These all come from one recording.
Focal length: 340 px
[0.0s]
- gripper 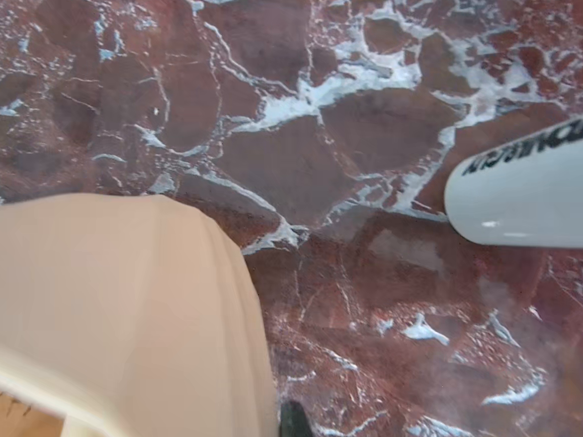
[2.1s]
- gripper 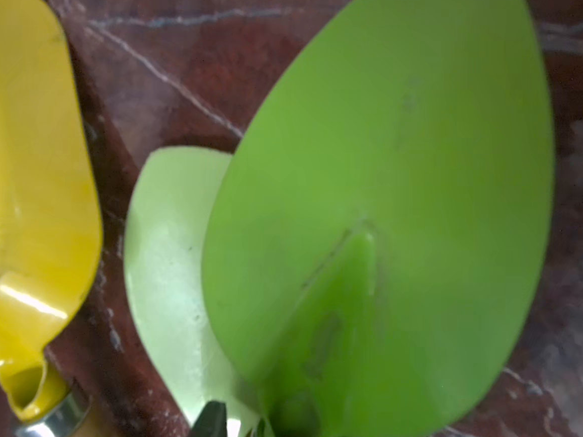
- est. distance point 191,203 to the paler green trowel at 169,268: 20 mm
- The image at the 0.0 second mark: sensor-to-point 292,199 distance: 192 mm
